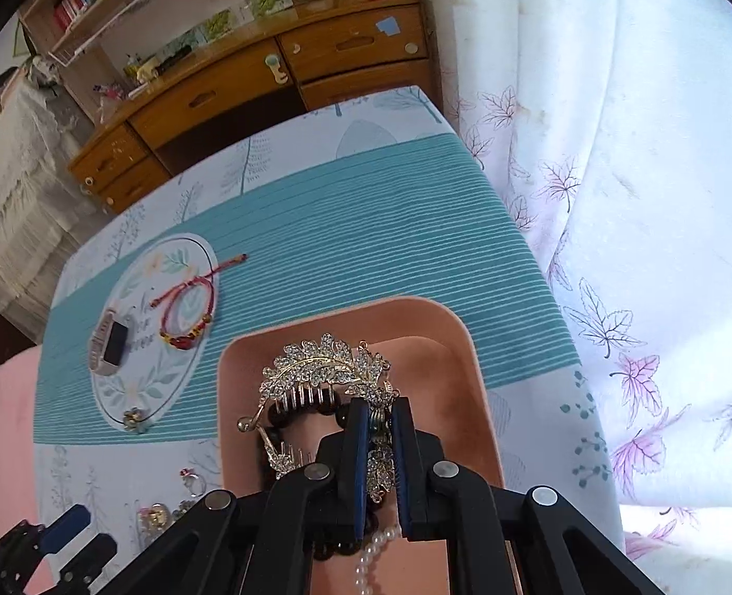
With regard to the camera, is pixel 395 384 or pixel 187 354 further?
pixel 187 354

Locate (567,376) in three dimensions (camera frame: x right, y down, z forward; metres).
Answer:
(0.116, 0.043, 0.154)

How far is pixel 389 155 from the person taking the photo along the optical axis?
275 millimetres

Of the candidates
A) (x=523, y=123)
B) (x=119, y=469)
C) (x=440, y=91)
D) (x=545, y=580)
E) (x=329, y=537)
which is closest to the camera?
(x=545, y=580)

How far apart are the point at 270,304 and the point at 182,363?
0.299ft

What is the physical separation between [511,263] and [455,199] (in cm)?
7.1

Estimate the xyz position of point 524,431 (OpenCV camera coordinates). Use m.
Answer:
(0.086, 0.071, 0.147)

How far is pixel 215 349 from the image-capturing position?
221 millimetres

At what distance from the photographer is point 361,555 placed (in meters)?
0.129

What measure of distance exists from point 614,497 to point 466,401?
112 millimetres

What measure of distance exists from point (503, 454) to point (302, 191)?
0.849 feet

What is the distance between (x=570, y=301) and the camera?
0.306 meters

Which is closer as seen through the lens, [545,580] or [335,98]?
[545,580]

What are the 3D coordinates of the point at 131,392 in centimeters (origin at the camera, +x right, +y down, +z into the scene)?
(-21.6, 8.0, 22.5)

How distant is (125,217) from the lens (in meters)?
0.381

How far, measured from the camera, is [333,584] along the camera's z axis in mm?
124

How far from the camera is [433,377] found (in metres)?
0.172

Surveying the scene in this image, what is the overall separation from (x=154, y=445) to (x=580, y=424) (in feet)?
0.989

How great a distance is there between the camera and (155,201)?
365 mm

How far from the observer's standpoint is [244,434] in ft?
0.510

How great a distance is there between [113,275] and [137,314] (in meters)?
0.116

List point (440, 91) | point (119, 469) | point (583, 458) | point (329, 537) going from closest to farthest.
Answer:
1. point (329, 537)
2. point (583, 458)
3. point (119, 469)
4. point (440, 91)
